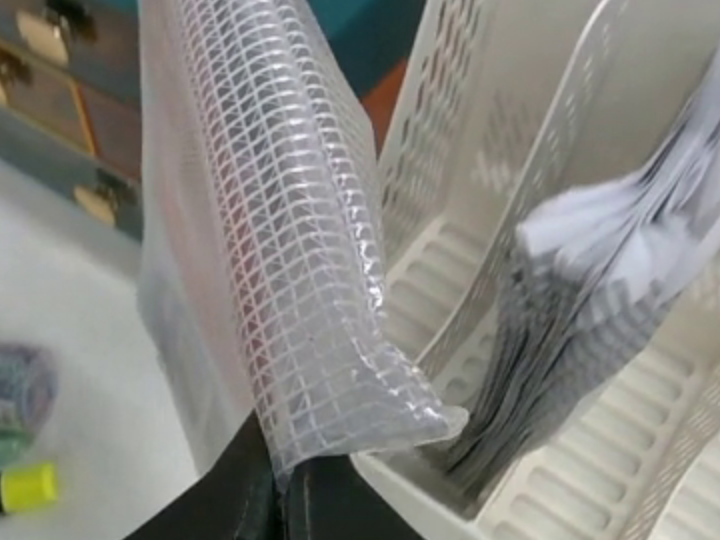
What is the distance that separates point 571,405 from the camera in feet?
1.266

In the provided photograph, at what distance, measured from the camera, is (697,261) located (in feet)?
1.088

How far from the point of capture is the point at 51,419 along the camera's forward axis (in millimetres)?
527

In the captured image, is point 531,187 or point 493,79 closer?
point 531,187

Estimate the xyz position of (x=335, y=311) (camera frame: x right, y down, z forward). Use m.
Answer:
(-0.004, 0.006, 0.116)

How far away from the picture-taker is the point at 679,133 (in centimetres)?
35.6

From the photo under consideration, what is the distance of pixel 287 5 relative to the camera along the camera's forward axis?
0.484ft

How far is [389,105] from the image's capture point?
1.755 ft

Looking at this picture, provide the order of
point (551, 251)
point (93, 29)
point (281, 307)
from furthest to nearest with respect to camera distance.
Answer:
point (93, 29) > point (551, 251) > point (281, 307)

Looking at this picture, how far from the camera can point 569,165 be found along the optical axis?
0.528 meters

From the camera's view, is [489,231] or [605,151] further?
[489,231]

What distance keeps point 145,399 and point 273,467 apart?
460 mm

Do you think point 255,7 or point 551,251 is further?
point 551,251

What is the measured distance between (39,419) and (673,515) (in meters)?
0.423

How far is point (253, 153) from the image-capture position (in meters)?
0.131

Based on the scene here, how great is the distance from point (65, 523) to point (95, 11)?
0.311m

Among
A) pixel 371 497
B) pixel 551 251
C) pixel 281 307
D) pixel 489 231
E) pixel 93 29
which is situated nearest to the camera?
pixel 371 497

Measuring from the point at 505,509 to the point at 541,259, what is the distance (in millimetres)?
245

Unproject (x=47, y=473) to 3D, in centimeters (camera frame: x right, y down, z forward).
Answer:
(-20.1, 13.0, 48.9)

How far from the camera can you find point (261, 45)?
0.460ft

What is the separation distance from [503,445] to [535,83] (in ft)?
0.771

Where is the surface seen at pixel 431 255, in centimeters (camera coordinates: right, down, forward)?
(5.5, -1.1, 62.7)

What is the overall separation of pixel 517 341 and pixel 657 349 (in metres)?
0.270
